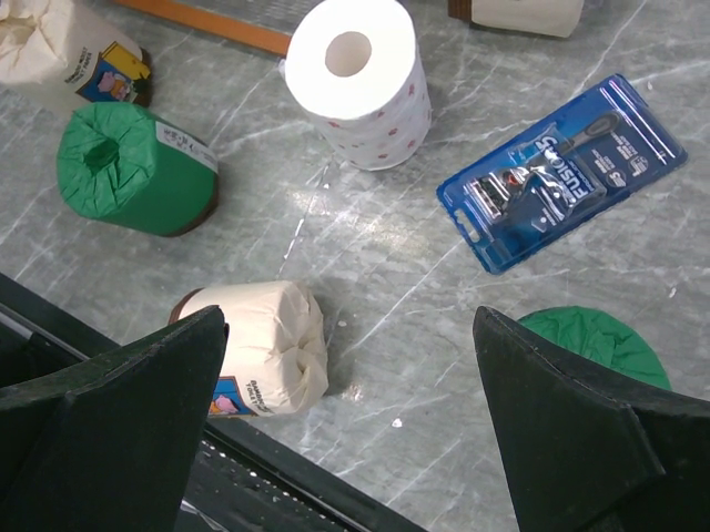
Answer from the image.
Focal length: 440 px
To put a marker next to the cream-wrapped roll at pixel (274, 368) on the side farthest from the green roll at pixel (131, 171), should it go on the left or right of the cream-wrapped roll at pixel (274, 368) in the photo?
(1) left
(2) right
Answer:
2
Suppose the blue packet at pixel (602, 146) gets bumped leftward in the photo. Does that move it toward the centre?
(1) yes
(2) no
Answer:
1
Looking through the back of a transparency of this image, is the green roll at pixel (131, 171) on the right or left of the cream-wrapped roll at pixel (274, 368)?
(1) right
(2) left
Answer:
1
